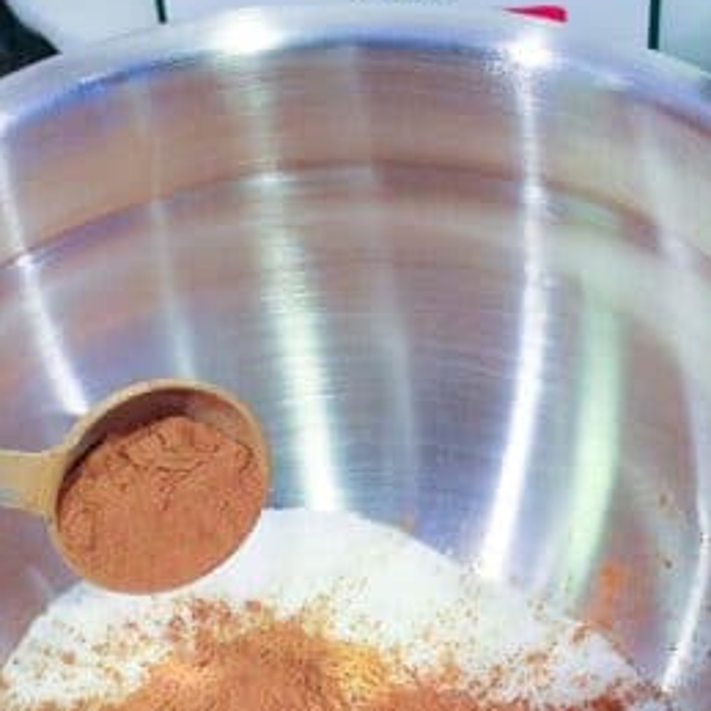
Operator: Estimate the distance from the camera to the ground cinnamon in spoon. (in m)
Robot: 0.416 m
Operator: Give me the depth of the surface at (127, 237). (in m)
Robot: 0.429 m
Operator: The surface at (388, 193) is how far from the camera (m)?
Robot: 0.425 m
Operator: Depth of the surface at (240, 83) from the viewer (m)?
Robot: 0.409 m
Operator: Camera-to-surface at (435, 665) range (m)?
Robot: 0.429 m
